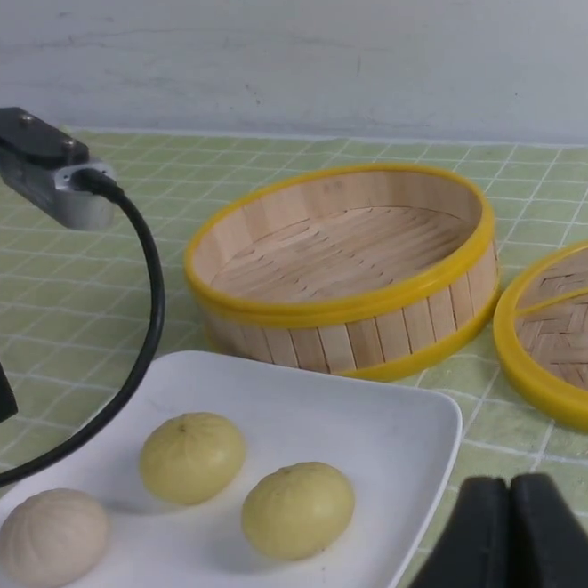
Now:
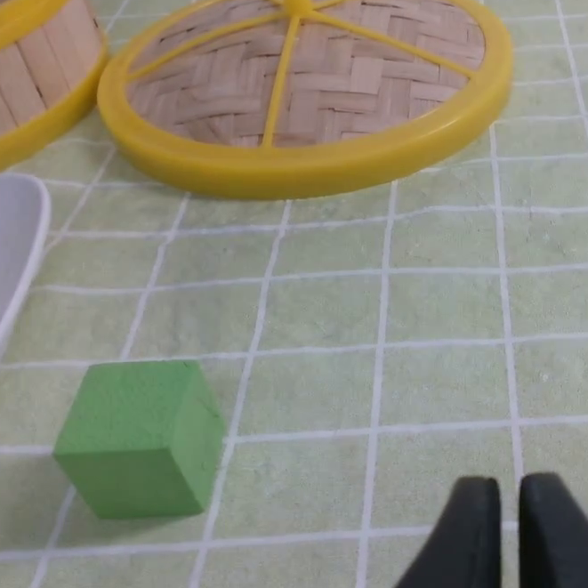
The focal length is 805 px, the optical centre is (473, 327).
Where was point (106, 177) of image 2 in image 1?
[492, 394]
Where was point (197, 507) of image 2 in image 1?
out of view
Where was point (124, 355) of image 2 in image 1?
hidden
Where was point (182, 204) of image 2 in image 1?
[548, 430]
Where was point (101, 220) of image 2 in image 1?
[488, 433]
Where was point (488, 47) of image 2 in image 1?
out of view
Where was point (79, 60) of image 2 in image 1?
[483, 293]
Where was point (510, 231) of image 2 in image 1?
out of view
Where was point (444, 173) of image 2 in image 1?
out of view
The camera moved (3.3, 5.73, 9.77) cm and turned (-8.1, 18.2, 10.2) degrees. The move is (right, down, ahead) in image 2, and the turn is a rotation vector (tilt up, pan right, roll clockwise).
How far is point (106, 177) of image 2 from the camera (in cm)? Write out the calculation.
Same point in image 1: (492, 394)
Lens distortion: small
Without the rotation = (492, 394) rotated by (8.1, -18.2, -10.2) degrees = (232, 299)
Shift in x = 232 - 106 = 126 px
Pixels from centre = 232 - 473 = -241 px
Depth = (focal length · move right - pixels from centre · move ahead) / shift = (805 · 3.3 - (-241) · 9.77) / 126 = (2656.5 - (-2354.57)) / 126 = 5011.07 / 126 = 39.8 cm
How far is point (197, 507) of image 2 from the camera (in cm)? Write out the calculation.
Same point in image 1: out of view, so can't triangulate
Depth by eye ≈ 25.6 cm
